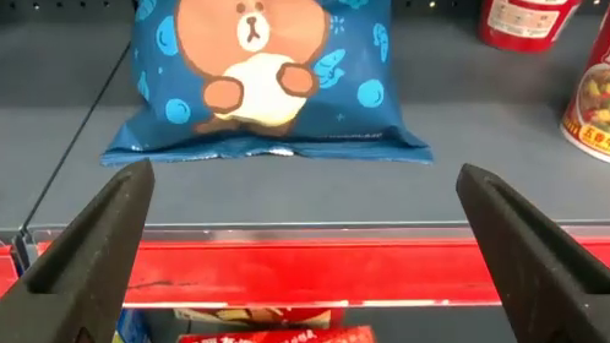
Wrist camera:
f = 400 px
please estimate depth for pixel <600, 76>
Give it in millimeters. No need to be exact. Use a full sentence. In this image, the depth of pixel <600, 76> is roughly 257 millimeters.
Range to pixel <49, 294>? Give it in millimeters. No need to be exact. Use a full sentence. Relative to the camera, pixel <49, 294> sits at a depth of 70 millimeters.
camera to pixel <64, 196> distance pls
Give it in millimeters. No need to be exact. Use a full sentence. Seen from the camera, pixel <64, 196> lies at a depth of 233 millimeters.
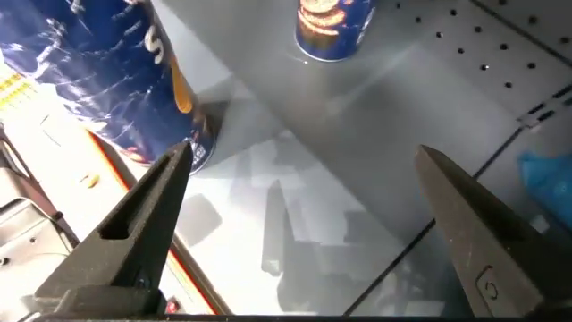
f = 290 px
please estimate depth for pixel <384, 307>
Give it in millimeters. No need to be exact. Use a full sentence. In this image, the depth of pixel <384, 307> is roughly 208 millimeters.
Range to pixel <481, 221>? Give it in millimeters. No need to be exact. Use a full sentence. Relative to the camera, pixel <481, 221> sits at a depth of 79 millimeters.
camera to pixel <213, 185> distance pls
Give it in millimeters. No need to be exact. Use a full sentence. Seen from the camera, pixel <213, 185> lies at a depth of 242 millimeters.
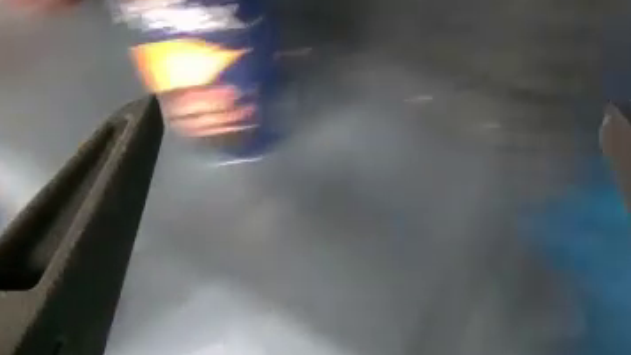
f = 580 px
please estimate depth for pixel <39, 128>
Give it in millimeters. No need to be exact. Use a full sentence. In this image, the depth of pixel <39, 128> is roughly 449 millimeters.
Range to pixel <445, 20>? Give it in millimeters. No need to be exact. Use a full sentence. Relative to the camera, pixel <445, 20> sits at a depth of 336 millimeters.
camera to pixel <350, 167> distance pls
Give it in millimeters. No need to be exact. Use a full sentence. Seen from the camera, pixel <350, 167> lies at a depth of 396 millimeters.
